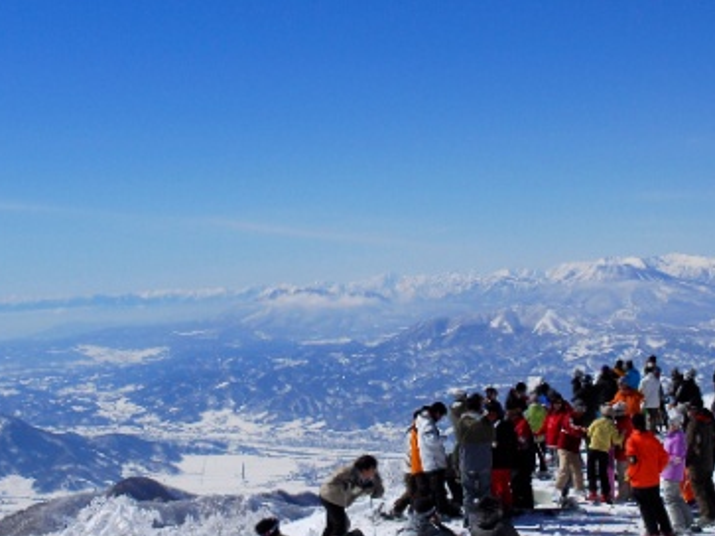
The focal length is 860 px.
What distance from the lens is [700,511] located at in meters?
16.1

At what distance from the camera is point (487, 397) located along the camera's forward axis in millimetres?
19777

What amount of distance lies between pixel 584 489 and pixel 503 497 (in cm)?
348

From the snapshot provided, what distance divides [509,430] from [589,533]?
7.50 feet

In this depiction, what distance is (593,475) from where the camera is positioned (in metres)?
18.6

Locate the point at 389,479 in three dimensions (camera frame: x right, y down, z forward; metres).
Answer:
(1.21, 7.37, 31.33)

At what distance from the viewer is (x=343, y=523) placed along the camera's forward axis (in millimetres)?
14102

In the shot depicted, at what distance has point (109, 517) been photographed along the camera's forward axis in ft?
97.6

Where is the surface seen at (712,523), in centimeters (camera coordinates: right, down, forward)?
(657, 467, 1606)

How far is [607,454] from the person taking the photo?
18.4 m

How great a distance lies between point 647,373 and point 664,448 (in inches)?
227

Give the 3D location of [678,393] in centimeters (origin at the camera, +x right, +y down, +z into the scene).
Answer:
(682, 263, 1819)

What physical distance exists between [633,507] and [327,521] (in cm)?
726

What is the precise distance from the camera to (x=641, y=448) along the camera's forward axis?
1451cm

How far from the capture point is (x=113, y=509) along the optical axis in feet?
100

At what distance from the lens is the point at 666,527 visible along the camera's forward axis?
14.9m
